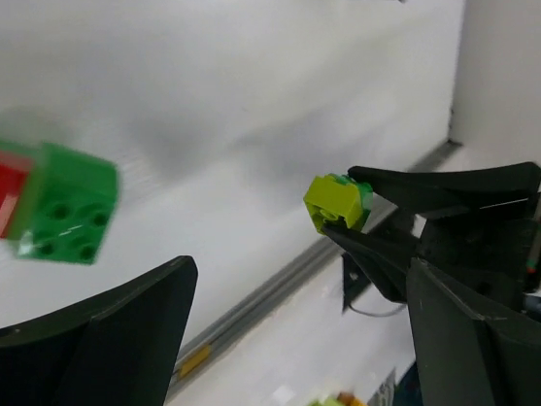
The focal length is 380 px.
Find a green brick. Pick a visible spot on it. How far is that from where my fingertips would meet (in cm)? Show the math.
Where the fingertips would meet: pixel (293, 266), depth ~ 14.9 cm
Green brick: pixel (68, 200), depth ~ 15.7 cm
Ahead = object depth - fingertip depth = 15.7 - 14.9 = 0.8 cm
Right of the fingertips ~ -9.4 cm
Down from the fingertips ~ -2.6 cm
Distance = sqrt(ahead**2 + right**2 + down**2) = sqrt(0.8**2 + (-9.4)**2 + (-2.6)**2) = 9.8 cm
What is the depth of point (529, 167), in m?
0.223
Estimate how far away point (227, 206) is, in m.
0.352
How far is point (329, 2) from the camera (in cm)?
35.5
